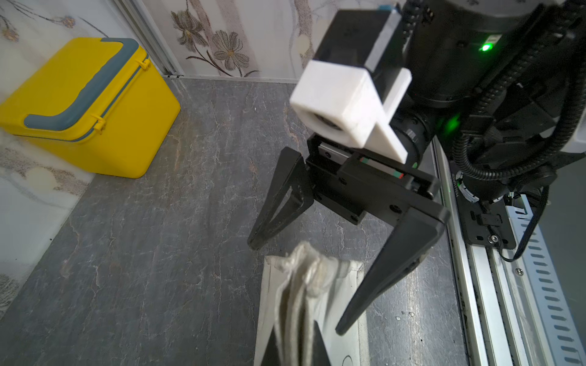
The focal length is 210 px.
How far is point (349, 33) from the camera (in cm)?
7.7
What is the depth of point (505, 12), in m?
0.090
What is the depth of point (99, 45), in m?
0.360
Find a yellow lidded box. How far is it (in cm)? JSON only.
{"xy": [94, 105], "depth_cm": 30.8}
